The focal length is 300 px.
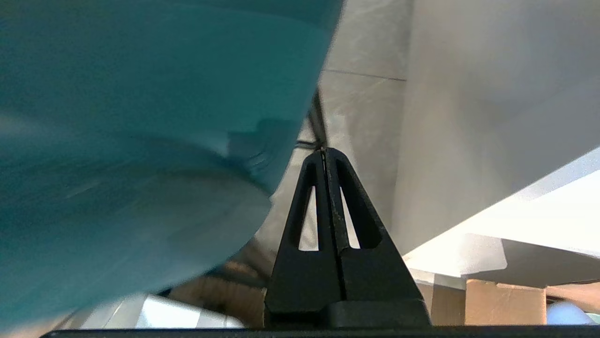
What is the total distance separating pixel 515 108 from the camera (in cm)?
24.2

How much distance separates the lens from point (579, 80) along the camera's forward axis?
0.18 meters

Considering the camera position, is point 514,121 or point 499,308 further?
point 499,308

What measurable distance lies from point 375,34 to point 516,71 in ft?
2.85

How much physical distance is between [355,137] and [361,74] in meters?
0.23

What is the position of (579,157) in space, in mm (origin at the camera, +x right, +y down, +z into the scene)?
(153, -7, 164)

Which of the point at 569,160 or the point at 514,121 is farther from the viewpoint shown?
the point at 514,121

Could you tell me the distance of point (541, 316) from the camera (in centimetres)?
48.2

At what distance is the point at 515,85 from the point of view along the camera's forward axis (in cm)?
25.0

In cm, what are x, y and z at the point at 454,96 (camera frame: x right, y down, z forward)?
(21.4, -10.2, 41.8)

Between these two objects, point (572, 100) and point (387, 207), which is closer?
point (572, 100)

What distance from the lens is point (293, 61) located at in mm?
237

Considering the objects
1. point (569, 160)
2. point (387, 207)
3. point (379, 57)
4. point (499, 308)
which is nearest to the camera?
point (569, 160)

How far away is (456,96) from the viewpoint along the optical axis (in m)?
0.41

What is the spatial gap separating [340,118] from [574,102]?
29.33 inches

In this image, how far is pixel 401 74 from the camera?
3.147 ft

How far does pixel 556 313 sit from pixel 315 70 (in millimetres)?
592

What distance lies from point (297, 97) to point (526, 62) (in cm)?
18.6

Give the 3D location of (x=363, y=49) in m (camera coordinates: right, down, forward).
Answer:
(0.212, -0.407, 1.013)

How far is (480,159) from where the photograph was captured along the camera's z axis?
29.1cm

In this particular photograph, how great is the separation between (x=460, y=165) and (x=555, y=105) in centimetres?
15.6

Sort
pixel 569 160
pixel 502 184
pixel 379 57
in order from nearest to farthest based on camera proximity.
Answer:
pixel 569 160 → pixel 502 184 → pixel 379 57

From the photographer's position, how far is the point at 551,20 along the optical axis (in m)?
0.22
